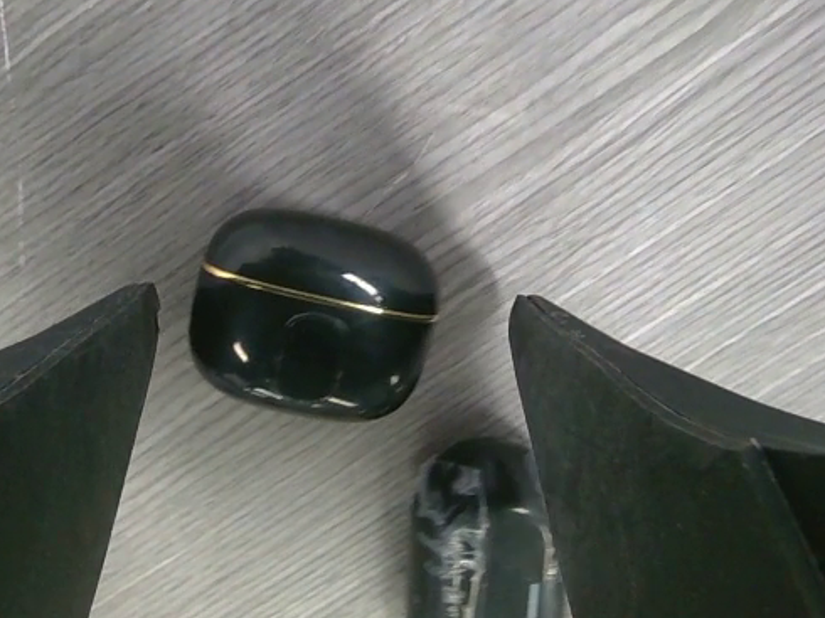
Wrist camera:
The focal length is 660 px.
lateral move to align with the glossy charging case near (315, 309)	left by 0.3 centimetres
sensor-to-glossy charging case near (315, 309) distance	13.8 centimetres
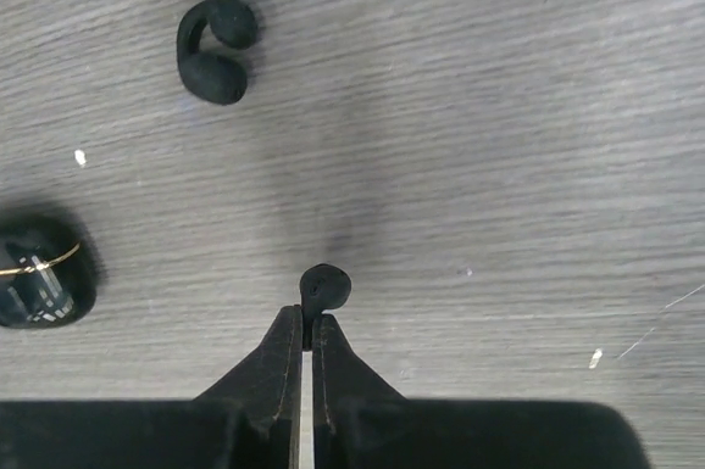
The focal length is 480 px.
lateral move to align with the glossy black pebble-like charging case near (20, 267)	left by 9.7 centimetres
sensor-to-small black stemmed earbud near (212, 76) distance	12.4 centimetres
